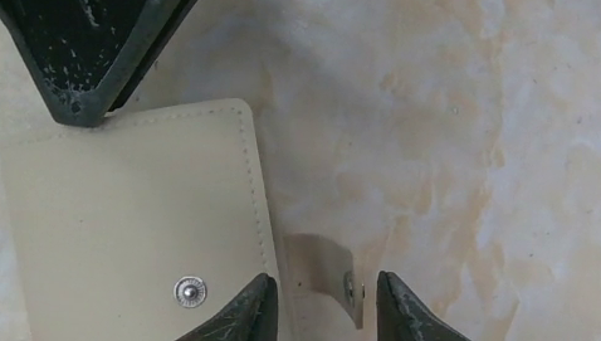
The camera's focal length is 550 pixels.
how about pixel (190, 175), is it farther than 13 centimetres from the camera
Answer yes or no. yes
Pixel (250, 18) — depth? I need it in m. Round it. The camera is 0.19 metres from pixel (250, 18).
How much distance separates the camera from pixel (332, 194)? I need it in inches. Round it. Looks like 8 inches.
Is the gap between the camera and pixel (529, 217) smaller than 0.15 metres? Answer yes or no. no
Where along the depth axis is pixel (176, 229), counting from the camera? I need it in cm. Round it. Approximately 18 centimetres.
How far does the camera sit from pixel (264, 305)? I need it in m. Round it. 0.12 metres.
